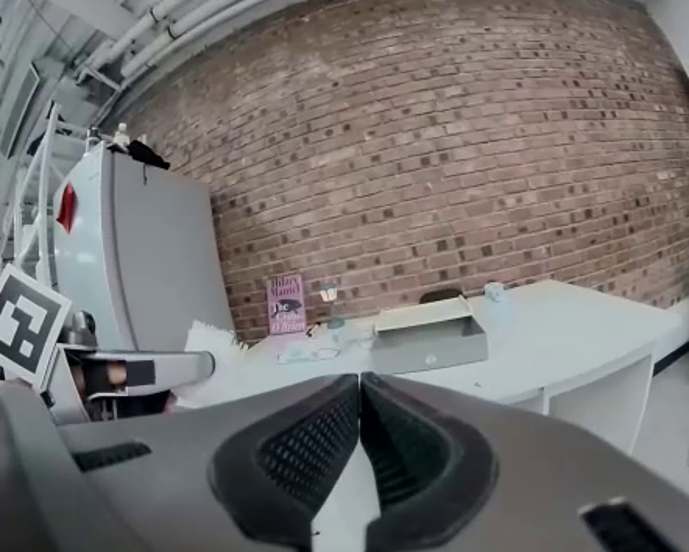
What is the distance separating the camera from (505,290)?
0.82 m

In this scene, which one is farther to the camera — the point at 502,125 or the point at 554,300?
the point at 502,125

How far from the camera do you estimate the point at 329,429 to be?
0.281 feet

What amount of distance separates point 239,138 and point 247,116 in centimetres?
12.3

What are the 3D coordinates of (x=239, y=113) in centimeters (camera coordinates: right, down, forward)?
(-55.9, -83.6, 101.3)

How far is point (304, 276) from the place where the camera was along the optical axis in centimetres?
102.5

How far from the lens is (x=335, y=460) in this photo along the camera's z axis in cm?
9.0

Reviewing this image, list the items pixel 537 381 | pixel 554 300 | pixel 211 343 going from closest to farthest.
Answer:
pixel 211 343
pixel 537 381
pixel 554 300

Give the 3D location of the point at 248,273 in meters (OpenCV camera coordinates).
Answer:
(-0.458, -0.008, 1.088)

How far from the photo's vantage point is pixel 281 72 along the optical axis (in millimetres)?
941

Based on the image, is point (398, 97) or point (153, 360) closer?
point (153, 360)

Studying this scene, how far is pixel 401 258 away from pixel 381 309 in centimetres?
22.9

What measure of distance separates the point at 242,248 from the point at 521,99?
147.3 cm

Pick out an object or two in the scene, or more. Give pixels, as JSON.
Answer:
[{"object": "box", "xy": [431, 340]}]

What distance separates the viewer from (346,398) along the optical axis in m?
0.10

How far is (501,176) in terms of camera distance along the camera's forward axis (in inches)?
31.31

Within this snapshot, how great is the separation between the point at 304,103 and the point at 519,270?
1208 mm

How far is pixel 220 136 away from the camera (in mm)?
1051
